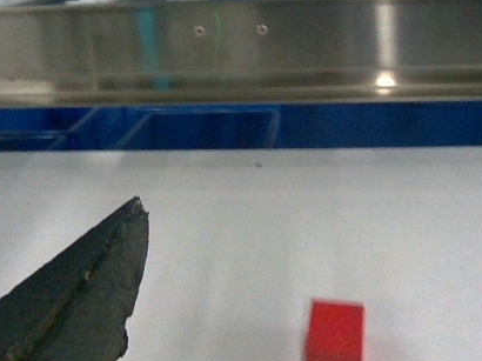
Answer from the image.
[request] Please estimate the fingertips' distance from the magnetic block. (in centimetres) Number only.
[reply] 23
